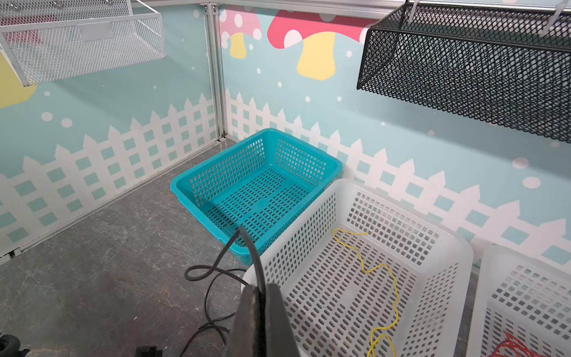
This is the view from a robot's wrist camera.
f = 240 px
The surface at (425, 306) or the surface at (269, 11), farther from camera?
the surface at (269, 11)
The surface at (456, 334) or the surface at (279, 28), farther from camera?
the surface at (279, 28)
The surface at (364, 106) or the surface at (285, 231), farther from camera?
the surface at (364, 106)
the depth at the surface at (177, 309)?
42.8 centimeters
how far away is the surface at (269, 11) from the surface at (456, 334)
69.2 centimeters
